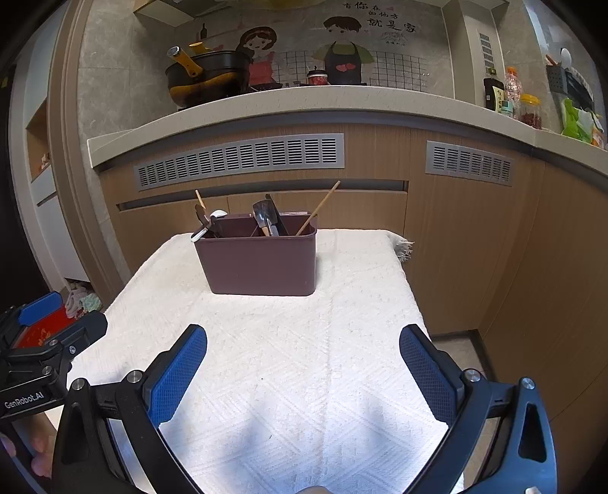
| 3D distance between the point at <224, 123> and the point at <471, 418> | 23.5 inches. |
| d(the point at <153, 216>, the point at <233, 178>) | 12.0 inches. |
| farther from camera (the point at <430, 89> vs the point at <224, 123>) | The point at <430, 89>. |
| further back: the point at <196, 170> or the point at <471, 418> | The point at <196, 170>. |
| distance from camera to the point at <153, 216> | 23.8 inches. |
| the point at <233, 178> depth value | 20.8 inches. |
